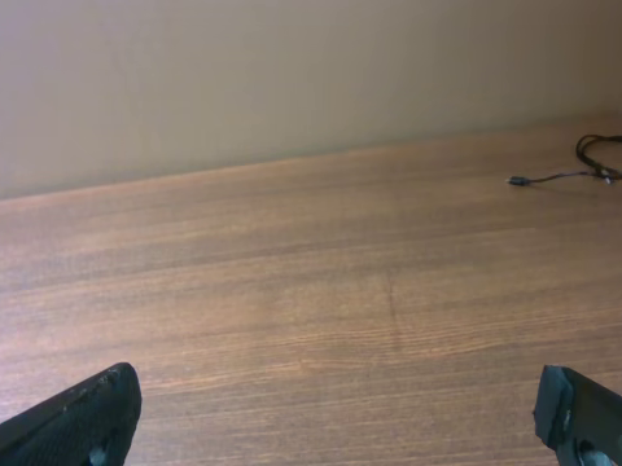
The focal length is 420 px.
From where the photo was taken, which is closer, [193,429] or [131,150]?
[193,429]

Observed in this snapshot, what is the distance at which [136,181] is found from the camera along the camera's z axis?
633mm

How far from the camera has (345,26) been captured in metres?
0.541

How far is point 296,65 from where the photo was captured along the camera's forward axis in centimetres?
56.7

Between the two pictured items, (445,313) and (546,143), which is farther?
(546,143)

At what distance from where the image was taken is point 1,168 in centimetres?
63.7

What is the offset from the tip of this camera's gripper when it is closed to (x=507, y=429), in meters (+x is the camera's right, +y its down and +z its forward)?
(0.112, 0.084, 0.150)

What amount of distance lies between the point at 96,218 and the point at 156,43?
0.236 meters

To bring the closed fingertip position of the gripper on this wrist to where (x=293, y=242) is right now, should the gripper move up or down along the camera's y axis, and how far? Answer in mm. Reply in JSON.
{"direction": "up", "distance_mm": 24}

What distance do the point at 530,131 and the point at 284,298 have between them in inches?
17.92

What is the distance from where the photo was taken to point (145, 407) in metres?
0.304

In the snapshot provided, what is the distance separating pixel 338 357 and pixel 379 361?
3.0cm

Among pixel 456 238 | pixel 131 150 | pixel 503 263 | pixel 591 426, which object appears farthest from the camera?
pixel 131 150

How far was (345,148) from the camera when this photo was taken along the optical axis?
2.089 feet

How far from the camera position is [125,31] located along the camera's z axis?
0.539 m

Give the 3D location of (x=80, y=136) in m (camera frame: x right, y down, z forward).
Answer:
(-0.322, -0.136, 0.615)

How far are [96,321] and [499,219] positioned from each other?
39.8 cm

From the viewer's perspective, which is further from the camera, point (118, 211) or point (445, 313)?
point (118, 211)

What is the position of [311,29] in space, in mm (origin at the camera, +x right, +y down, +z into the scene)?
(2, -264, 542)

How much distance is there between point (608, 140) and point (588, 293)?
1.065ft

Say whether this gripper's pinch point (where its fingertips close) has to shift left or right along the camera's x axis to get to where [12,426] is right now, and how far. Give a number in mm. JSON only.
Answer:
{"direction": "left", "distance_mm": 52}

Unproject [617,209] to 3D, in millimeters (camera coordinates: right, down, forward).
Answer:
(315, -25, 404)

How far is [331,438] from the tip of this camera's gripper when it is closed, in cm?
19.1

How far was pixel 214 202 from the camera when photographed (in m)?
0.544

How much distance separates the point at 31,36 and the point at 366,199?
0.457 metres

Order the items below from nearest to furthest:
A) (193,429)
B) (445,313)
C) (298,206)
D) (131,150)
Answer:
(193,429) → (445,313) → (298,206) → (131,150)

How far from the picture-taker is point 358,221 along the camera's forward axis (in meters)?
0.457
